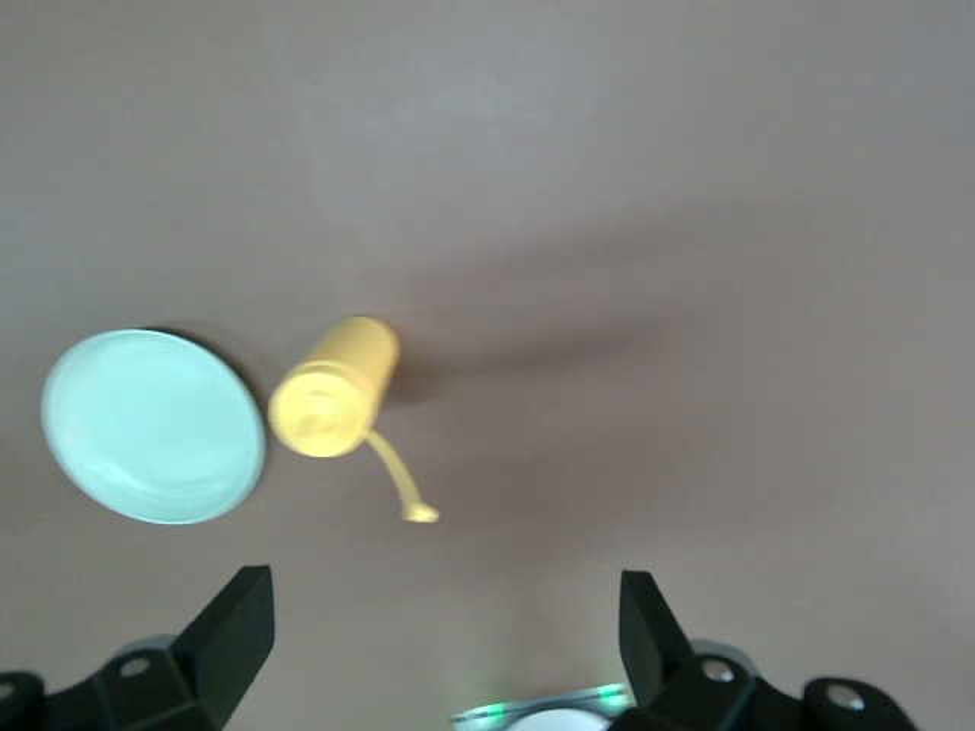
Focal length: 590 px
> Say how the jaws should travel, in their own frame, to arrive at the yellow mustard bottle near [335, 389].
left by 3.5 in, up by 0.8 in, forward by 8.9 in
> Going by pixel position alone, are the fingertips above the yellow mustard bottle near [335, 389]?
no
